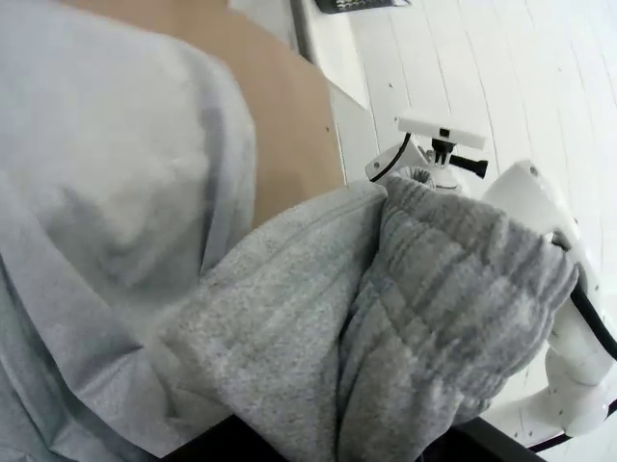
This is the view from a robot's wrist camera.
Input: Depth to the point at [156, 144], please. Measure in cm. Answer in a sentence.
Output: The point at [156, 144] lies at roughly 26.6 centimeters from the camera.
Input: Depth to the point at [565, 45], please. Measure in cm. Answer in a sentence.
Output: The point at [565, 45] lies at roughly 122.4 centimeters from the camera.
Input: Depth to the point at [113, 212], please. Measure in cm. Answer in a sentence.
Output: The point at [113, 212] lies at roughly 22.1 centimeters from the camera.
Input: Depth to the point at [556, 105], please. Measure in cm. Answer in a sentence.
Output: The point at [556, 105] lies at roughly 133.2 centimeters from the camera.
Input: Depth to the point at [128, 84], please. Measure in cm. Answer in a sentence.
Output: The point at [128, 84] lies at roughly 23.7 centimeters from the camera.
